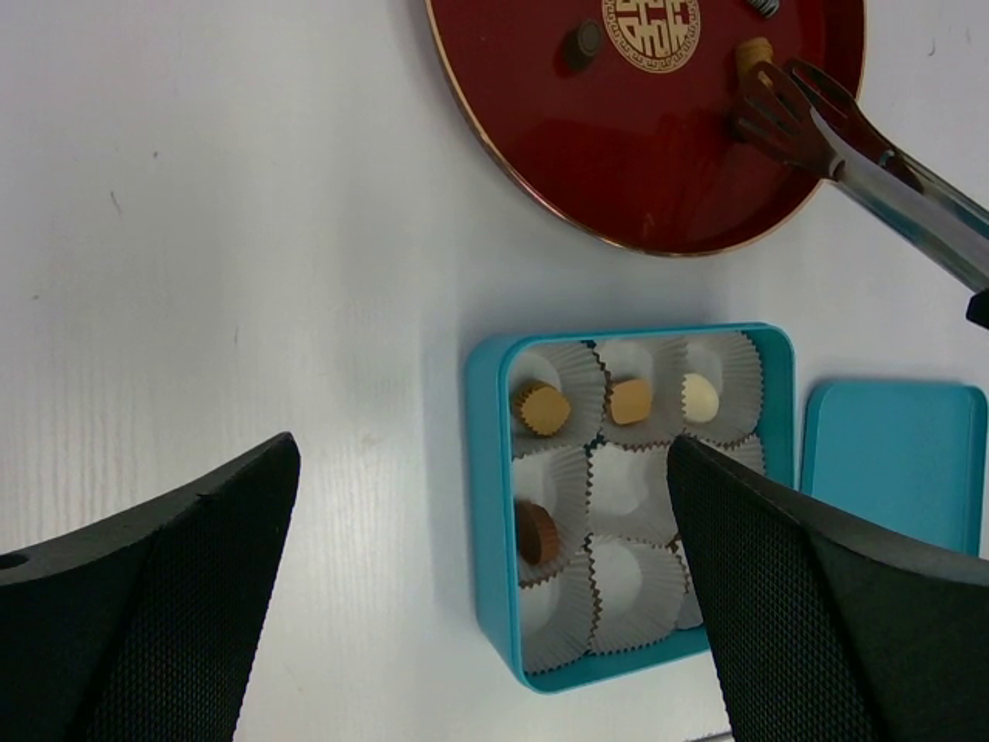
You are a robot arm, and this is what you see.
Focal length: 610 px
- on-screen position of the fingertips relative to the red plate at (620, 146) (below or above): Below.
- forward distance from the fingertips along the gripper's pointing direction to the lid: 166 mm.
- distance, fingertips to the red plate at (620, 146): 272 mm.
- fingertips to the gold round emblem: 328 mm.
